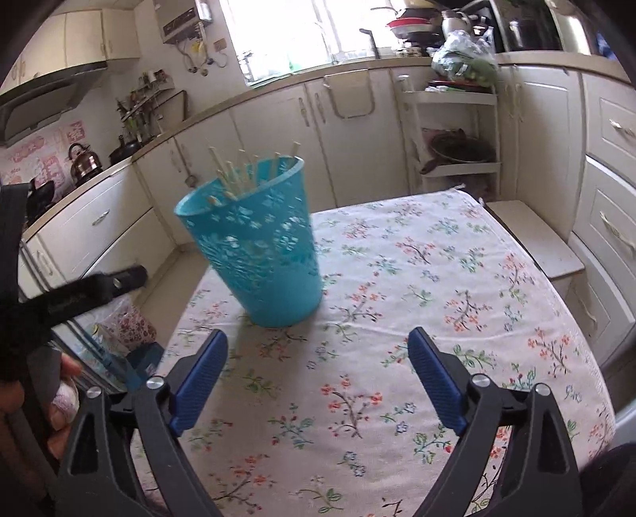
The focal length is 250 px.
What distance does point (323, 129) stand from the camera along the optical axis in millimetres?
957

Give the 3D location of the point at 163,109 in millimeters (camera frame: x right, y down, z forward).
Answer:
(-1136, -1160, 1250)

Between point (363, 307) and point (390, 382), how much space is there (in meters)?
0.094

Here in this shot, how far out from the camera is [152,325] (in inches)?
37.12

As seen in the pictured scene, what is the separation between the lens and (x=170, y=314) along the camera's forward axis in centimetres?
104.4

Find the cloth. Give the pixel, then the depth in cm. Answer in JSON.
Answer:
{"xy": [398, 318], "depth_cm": 23.8}

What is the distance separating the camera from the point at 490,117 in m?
0.643

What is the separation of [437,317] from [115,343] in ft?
3.769

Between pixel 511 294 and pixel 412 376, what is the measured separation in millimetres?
150

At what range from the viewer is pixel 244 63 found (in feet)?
3.791

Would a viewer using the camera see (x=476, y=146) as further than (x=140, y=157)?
No

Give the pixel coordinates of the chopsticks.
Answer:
(239, 171)

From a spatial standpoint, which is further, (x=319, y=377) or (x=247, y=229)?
(x=319, y=377)

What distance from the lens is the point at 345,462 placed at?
0.456 ft

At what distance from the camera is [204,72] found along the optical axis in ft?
3.791

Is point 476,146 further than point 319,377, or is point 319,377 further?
point 476,146

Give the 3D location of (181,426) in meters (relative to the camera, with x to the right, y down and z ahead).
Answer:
(-0.046, 0.054, 0.060)

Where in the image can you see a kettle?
(84, 161)

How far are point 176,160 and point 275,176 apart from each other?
1209mm

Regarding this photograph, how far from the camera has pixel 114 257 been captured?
3.184 ft

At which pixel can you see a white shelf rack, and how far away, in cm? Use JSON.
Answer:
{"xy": [453, 131], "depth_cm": 79.1}
